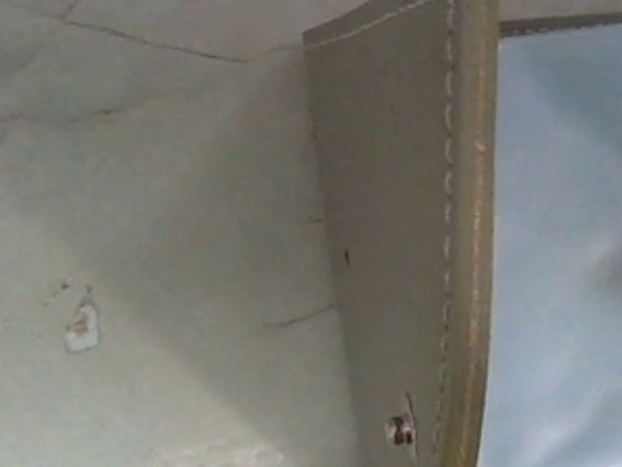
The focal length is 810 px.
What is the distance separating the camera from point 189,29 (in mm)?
146

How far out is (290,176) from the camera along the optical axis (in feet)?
0.503

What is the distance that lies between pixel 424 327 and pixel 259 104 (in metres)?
0.077

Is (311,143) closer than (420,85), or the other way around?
(420,85)

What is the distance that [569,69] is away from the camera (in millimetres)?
158

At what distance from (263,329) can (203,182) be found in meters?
0.030

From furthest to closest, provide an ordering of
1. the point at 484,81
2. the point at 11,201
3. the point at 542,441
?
the point at 542,441 → the point at 11,201 → the point at 484,81

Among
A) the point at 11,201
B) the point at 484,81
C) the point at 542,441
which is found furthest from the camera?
the point at 542,441

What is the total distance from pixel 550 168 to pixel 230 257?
6.6 centimetres

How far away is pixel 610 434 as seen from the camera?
0.173m

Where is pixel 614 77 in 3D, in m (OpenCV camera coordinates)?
(0.063, -0.032, 0.161)

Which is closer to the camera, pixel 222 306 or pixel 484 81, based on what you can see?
pixel 484 81

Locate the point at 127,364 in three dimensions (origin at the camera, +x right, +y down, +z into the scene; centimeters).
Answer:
(-3.2, 2.4, 15.3)

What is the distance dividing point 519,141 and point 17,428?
0.106 meters

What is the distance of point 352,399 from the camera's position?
0.527 ft

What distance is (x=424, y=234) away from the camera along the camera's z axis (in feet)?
0.265

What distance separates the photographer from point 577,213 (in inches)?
6.43

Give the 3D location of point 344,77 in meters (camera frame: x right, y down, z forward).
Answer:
(0.005, -0.023, 0.118)

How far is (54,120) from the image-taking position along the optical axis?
0.474ft

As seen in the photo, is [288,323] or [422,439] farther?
[288,323]

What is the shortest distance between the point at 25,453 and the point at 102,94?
0.065 metres

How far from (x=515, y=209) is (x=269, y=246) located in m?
0.049

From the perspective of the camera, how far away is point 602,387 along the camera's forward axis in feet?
0.558
